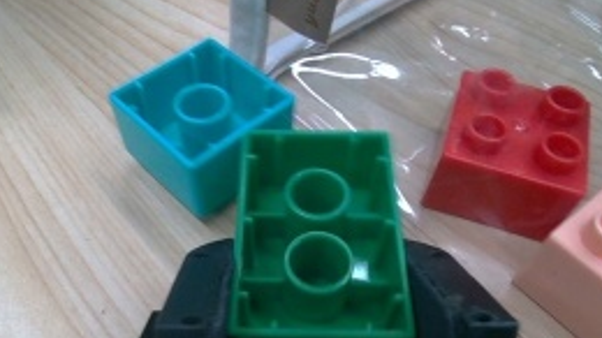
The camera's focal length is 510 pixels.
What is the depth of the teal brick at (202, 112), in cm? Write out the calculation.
Real size ≈ 3.6 cm
Opposite edges: (149, 170), (249, 63)
Size in pixels = √((249 - 149)² + (170 - 63)²) = 146 px
Depth = focal length × real size / size in pixels = 510 × 3.6 / 146 = 12.6 cm
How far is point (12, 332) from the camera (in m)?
0.110
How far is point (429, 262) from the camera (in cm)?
8.3
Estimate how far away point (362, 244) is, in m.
0.091
